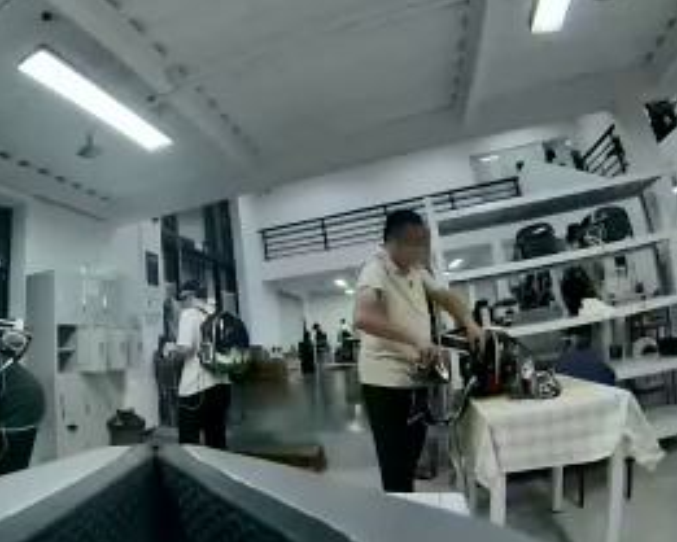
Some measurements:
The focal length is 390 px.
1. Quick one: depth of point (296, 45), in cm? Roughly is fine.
approximately 235 cm
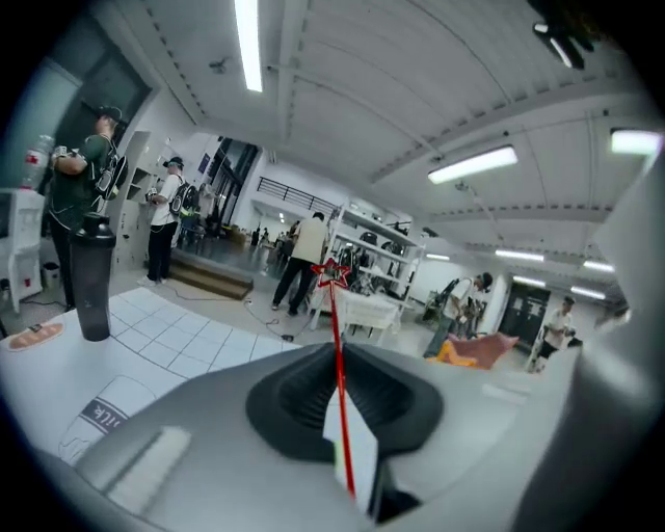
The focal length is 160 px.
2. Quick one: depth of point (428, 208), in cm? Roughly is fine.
approximately 345 cm
